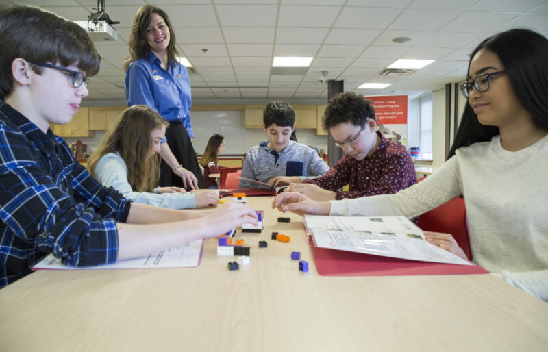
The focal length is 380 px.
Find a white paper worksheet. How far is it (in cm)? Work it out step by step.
Position in the image: (147, 261)
Edge pixels: (32, 267), (201, 253)
Span in pixels = sqrt((201 - 32)^2 + (267 - 253)^2) = 170 px
Real span ≈ 28.6 cm
Depth = focal length * real span / span in pixels = 380 * 28.6 / 170 = 63.9 cm
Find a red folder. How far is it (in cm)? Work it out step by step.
Position in the image: (381, 265)
Edge pixels: (314, 259), (488, 272)
Span in pixels = sqrt((488 - 314)^2 + (272 - 259)^2) = 174 px
Real span ≈ 28.4 cm
Depth = focal length * real span / span in pixels = 380 * 28.4 / 174 = 62.0 cm
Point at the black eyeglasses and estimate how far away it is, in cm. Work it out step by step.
Position in the image: (73, 74)
Edge pixels: (31, 62), (89, 82)
Span in pixels = sqrt((89 - 31)^2 + (82 - 62)^2) = 61 px
Real span ≈ 11.4 cm
Depth = focal length * real span / span in pixels = 380 * 11.4 / 61 = 71.0 cm
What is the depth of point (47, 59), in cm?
66.4
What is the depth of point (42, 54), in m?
0.658
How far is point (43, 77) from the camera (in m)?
0.666
